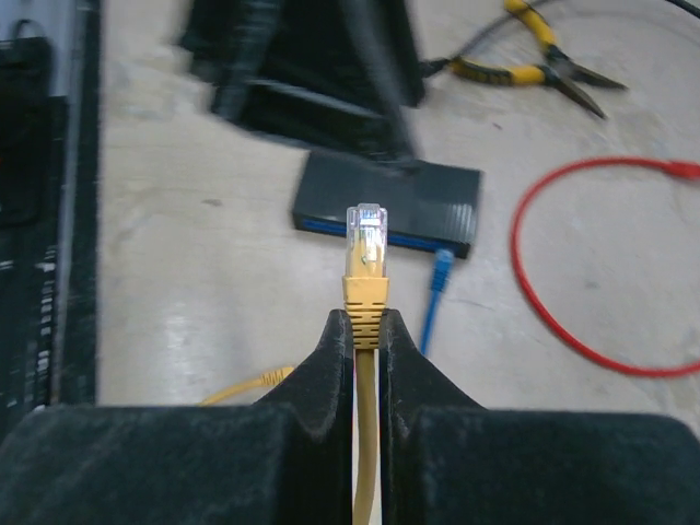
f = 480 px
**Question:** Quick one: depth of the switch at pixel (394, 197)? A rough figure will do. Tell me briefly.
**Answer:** Close to 361 mm.

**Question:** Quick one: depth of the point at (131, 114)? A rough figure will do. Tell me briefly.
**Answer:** Close to 438 mm.

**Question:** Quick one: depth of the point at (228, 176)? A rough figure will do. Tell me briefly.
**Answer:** Close to 406 mm.

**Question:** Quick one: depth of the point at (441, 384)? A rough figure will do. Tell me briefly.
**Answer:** Close to 86 mm.

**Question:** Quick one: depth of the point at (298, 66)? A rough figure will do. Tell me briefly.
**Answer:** Close to 166 mm.

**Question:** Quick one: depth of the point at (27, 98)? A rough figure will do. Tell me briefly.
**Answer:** Close to 420 mm.

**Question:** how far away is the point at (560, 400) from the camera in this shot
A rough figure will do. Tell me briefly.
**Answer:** 321 mm.

